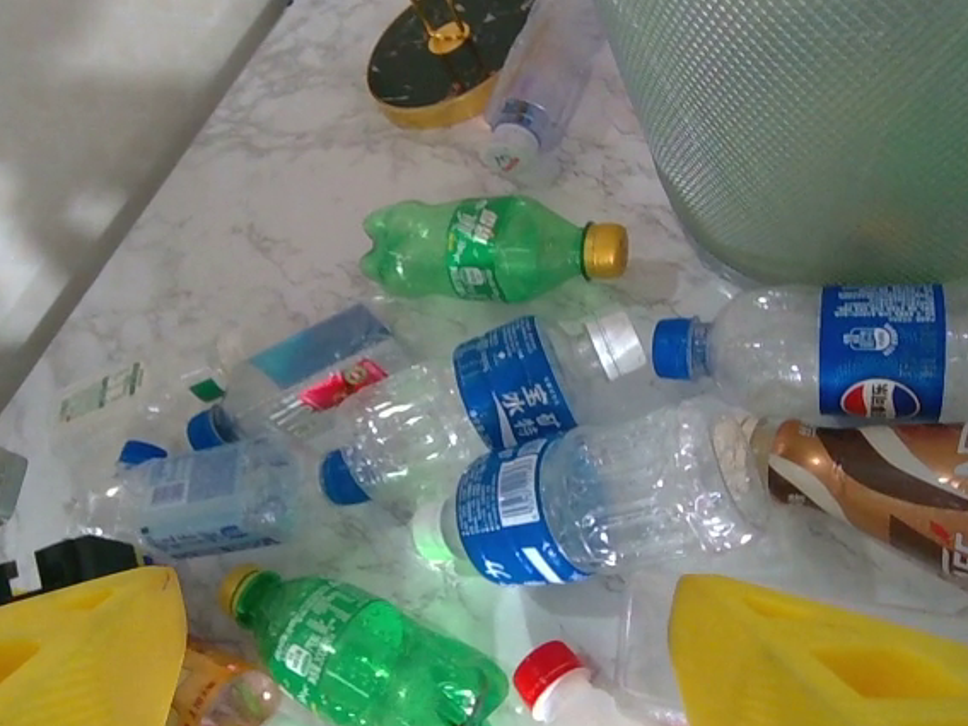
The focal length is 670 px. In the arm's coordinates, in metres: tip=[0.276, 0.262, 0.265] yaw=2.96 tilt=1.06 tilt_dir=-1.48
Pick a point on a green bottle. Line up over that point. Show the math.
Green bottle: pixel (504, 248)
Where the gripper would land: (665, 712)
Gap right in the image ≈ -0.044 m
Gap up in the image ≈ 0.225 m
Image right, in the arm's axes = (cos(yaw), sin(yaw)) = (cos(2.96), sin(2.96)) = (-0.984, 0.181)
Image up, in the arm's axes = (-sin(yaw), cos(yaw)) = (-0.181, -0.984)
Move = gap right · image right + gap up · image up = -0.044 · (-0.984, 0.181) + 0.225 · (-0.181, -0.984) = (0.003, -0.229) m
Target = tip + move = (0.276, 0.262) + (0.003, -0.229) = (0.279, 0.033) m
Length of the move = √(0.003² + (-0.229)²) = 0.229 m
Lined up before moving (within 0.02 m)? 0.229 ≥ 0.02, so no
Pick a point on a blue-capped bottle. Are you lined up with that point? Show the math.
Blue-capped bottle: pixel (835, 354)
Where the gripper would land: (665, 712)
Gap right in the image ≈ 0.089 m
Gap up in the image ≈ 0.124 m
Image right, in the arm's axes = (cos(yaw), sin(yaw)) = (cos(2.96), sin(2.96)) = (-0.984, 0.181)
Image up, in the arm's axes = (-sin(yaw), cos(yaw)) = (-0.181, -0.984)
Move = gap right · image right + gap up · image up = 0.089 · (-0.984, 0.181) + 0.124 · (-0.181, -0.984) = (-0.110, -0.106) m
Target = tip + move = (0.276, 0.262) + (-0.110, -0.106) = (0.166, 0.156) m
Length of the move = √((-0.110)² + (-0.106)²) = 0.153 m
Lined up (within 0.02 m)? 0.153 ≥ 0.02, so no
